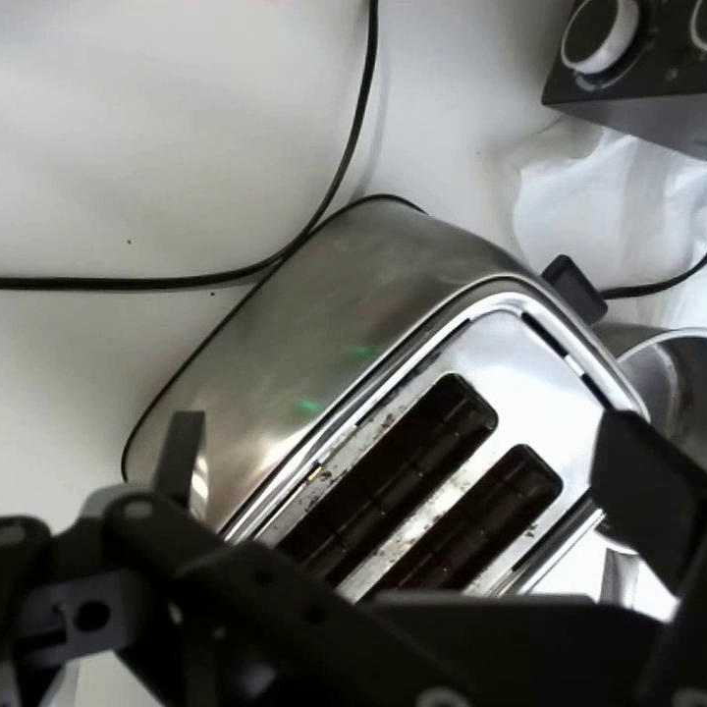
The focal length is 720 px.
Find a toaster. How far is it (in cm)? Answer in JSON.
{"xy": [404, 381], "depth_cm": 30.0}
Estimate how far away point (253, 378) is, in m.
0.35
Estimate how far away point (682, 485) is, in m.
0.13
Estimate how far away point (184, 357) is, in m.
0.47
